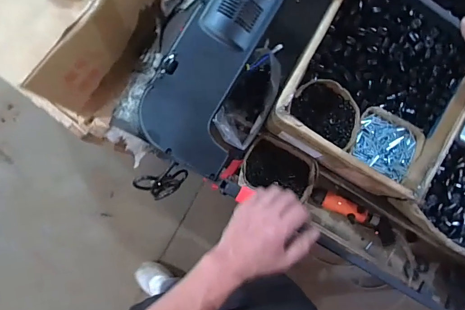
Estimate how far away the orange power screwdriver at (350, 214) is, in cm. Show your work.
Opposite edges: (313, 189), (395, 239)
Physical span across the line of sight ≈ 24.0 cm
Span in pixels = sqrt((395 - 313)^2 + (239 - 189)^2) = 96 px
Focal length ≈ 360 px
Distance = focal length * physical span / span in pixels = 360 * 24.0 / 96 = 90.0 cm
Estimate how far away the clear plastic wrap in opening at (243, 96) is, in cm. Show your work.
Opposite edges: (283, 45), (224, 142)
Physical span across the line of sight ≈ 24.0 cm
Span in pixels = sqrt((283 - 224)^2 + (142 - 45)^2) = 114 px
Distance = focal length * physical span / span in pixels = 360 * 24.0 / 114 = 75.8 cm
